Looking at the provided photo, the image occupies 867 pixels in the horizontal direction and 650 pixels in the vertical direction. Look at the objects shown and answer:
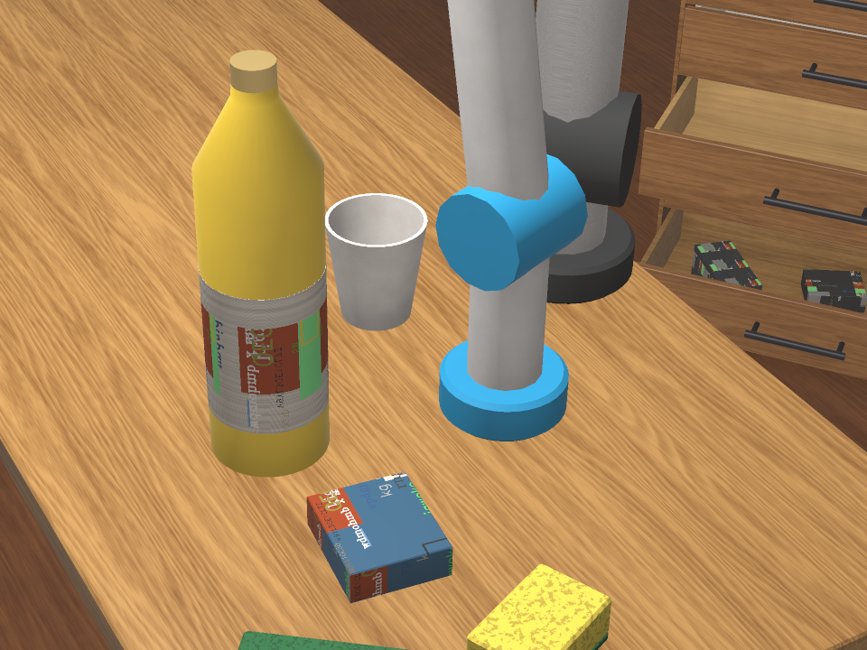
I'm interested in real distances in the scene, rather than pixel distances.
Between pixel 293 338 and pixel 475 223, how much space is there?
149mm

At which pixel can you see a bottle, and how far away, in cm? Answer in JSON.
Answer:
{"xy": [263, 279], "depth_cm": 115.9}

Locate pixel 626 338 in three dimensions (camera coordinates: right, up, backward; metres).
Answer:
(0.156, -0.011, -1.407)

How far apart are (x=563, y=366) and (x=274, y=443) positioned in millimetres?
231

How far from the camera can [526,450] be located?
128.8 cm

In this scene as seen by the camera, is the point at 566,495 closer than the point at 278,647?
No

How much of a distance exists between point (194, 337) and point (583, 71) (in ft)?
1.23

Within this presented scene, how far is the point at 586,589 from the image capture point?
3.656ft

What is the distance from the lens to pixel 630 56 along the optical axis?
329.7cm

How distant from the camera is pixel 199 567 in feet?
3.87

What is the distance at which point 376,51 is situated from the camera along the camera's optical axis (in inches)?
71.92

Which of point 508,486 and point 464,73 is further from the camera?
point 508,486

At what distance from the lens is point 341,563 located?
3.774ft

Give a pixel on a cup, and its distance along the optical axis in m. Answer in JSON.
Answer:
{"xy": [376, 269], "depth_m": 1.365}

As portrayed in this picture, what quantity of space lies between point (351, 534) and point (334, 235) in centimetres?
28.8

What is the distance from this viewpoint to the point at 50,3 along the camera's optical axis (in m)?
1.91

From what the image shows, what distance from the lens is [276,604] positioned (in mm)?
1151

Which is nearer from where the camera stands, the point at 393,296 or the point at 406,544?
the point at 406,544

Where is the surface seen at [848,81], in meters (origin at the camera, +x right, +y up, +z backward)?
(0.563, 0.330, -2.360)
